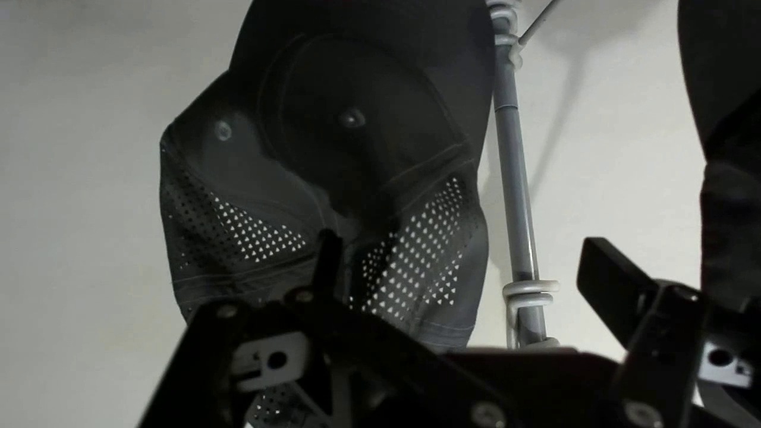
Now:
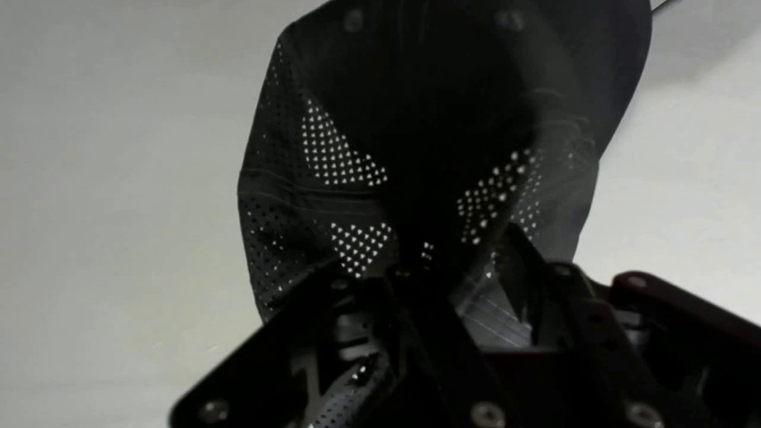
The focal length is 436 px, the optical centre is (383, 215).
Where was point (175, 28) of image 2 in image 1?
[136, 90]
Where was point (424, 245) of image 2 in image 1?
[347, 298]
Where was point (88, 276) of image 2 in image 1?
[110, 342]
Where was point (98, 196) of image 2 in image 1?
[102, 266]
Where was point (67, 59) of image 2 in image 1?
[44, 143]
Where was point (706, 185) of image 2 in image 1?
[665, 129]
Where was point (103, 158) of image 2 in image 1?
[98, 229]
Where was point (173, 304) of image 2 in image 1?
hidden
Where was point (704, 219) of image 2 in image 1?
[670, 163]
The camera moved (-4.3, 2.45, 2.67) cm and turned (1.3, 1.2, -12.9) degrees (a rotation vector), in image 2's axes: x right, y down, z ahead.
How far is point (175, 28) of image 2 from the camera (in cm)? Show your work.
In image 1: (136, 90)
Lens distortion: small
Without the rotation = (136, 90) rotated by (-1.3, -1.2, 12.9) degrees = (159, 46)
Shift in y = 46 - 28 = 18 px
Pixels from centre = 46 - 215 = -169 px
Depth = (focal length * move down - pixels from centre * move ahead) / shift = (436 * 2.45 - (-169) * 2.67) / 18 = (1068.2 - (-451.23)) / 18 = 1519.43 / 18 = 84.4 cm
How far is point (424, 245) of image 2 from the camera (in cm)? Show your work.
In image 1: (347, 298)
Lens distortion: small
Without the rotation = (347, 298) rotated by (-1.3, -1.2, 12.9) degrees = (319, 297)
Shift in x = 319 - 424 = -105 px
Pixels from centre = 319 - 383 = -64 px
Depth = (focal length * move right - pixels from centre * move ahead) / shift = (436 * (-4.3) - (-64) * 2.67) / (-105) = (-1874.8 - (-170.88)) / (-105) = -1703.92 / (-105) = 16.2 cm
